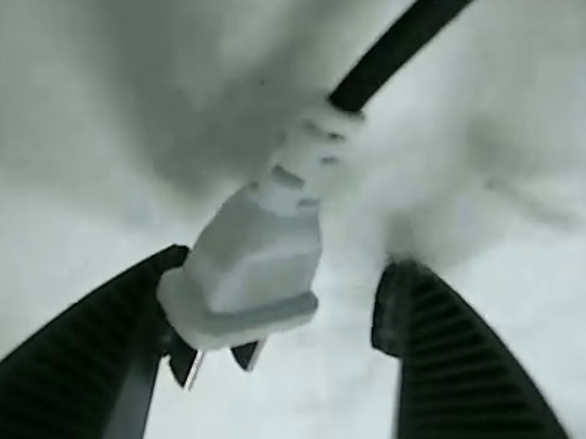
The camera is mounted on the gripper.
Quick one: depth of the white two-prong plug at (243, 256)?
102mm
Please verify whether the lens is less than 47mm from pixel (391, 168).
no
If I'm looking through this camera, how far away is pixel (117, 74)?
110mm
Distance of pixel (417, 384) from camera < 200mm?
yes
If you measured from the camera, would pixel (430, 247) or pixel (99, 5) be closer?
pixel (99, 5)
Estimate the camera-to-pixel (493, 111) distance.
107mm
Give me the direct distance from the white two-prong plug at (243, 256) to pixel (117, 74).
38mm
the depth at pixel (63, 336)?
103mm
